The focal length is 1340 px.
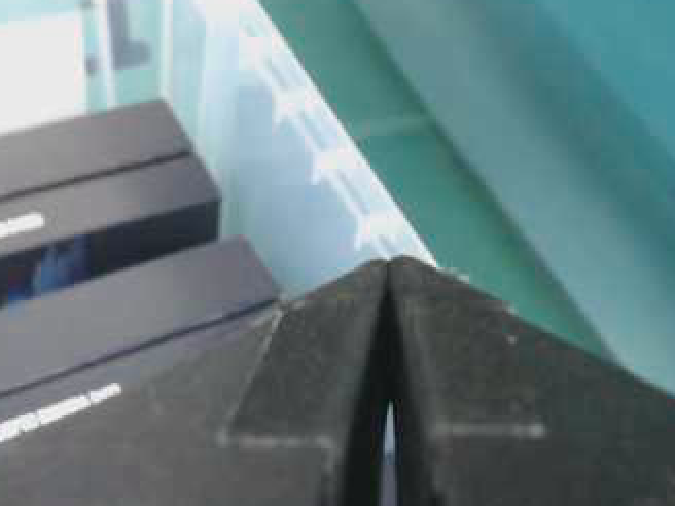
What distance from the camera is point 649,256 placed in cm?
52.7

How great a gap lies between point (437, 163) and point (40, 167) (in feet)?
0.73

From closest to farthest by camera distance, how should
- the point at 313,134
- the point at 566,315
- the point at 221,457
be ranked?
the point at 221,457
the point at 313,134
the point at 566,315

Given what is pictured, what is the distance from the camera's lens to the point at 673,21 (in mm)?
496

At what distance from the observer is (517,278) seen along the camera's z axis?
563 millimetres

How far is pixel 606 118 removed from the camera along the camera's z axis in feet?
1.76

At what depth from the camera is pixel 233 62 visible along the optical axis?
0.44 meters

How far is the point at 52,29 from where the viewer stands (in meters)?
0.46

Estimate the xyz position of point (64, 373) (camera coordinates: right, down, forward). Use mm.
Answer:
(-76, 34, 380)

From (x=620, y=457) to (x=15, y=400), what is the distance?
0.30 meters

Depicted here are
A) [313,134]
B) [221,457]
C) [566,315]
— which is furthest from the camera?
[566,315]

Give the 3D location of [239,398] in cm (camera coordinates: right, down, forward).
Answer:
(-0.7, 1.1, 10.0)

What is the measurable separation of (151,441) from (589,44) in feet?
1.55

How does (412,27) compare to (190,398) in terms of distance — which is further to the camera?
(412,27)

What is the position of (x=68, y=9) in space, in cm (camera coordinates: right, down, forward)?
(-9.1, -8.3, 45.6)

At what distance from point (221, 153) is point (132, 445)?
14.73 inches

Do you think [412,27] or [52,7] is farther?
[412,27]

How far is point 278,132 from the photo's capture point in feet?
1.36

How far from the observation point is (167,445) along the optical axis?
0.09m

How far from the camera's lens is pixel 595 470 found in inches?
3.39

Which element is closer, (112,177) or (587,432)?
(587,432)

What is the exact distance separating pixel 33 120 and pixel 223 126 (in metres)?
0.07

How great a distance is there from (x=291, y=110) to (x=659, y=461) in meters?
0.33
